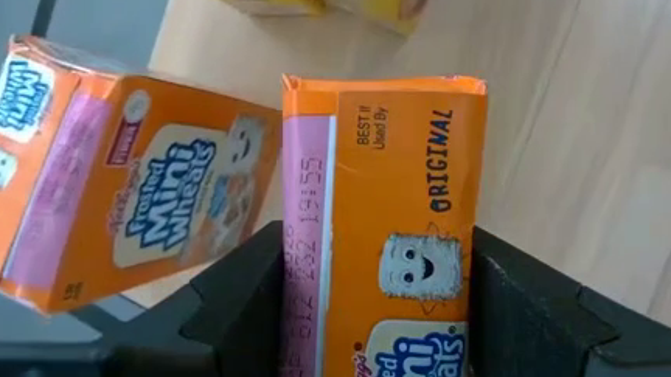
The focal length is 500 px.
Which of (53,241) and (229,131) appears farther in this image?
(229,131)

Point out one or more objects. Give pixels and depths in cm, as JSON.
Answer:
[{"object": "orange cereal box", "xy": [389, 186], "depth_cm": 8.2}]

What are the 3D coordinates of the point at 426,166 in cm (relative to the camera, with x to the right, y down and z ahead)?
(1.5, -0.4, 8.1)

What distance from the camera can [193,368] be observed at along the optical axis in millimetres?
54

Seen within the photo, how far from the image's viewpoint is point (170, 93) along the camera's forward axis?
0.490 ft

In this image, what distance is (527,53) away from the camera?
0.677ft

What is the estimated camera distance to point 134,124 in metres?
0.140

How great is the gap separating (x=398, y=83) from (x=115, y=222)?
0.106m

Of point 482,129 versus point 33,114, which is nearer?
point 482,129

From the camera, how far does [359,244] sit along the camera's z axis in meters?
0.083

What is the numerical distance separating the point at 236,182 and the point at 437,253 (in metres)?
0.143

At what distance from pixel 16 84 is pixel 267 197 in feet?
0.423

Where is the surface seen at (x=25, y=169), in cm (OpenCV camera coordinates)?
(-8.3, -0.5, 13.3)

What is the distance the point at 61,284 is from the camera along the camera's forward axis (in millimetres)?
139

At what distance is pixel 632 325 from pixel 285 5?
0.635 ft

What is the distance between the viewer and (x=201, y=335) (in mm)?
61

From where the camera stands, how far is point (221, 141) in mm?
189

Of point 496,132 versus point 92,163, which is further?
point 496,132
